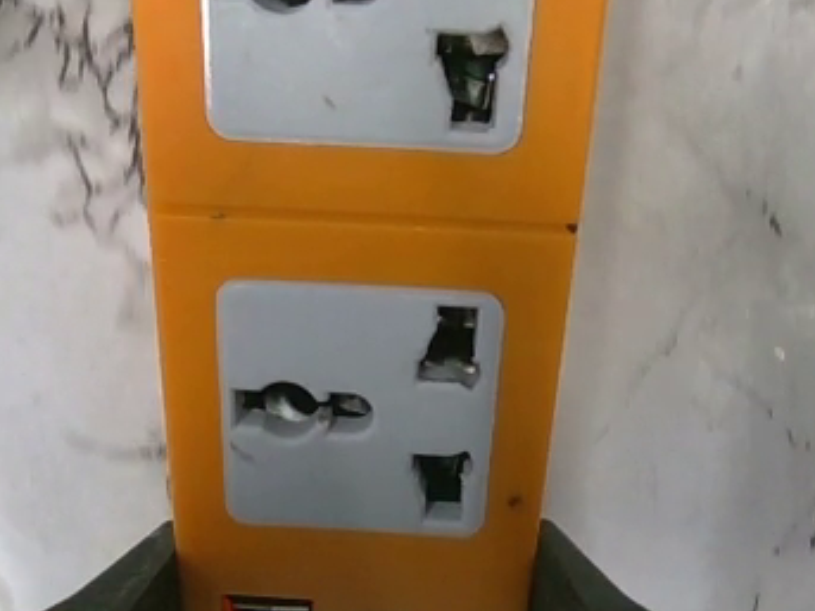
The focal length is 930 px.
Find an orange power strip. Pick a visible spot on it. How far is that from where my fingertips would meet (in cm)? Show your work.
Where the fingertips would meet: at (359, 543), depth ≈ 14.9 cm
Orange power strip: at (376, 257), depth ≈ 10.5 cm
Ahead = object depth − fingertip depth = 10.5 − 14.9 = -4.4 cm
Right of the fingertips ≈ 0.4 cm
Down from the fingertips ≈ -3.8 cm
Distance = √(ahead² + right² + down²) = √((-4.4)² + 0.4² + (-3.8)²) = 5.8 cm
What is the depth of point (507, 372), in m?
0.110
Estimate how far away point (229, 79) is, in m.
0.097
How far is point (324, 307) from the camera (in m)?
0.108
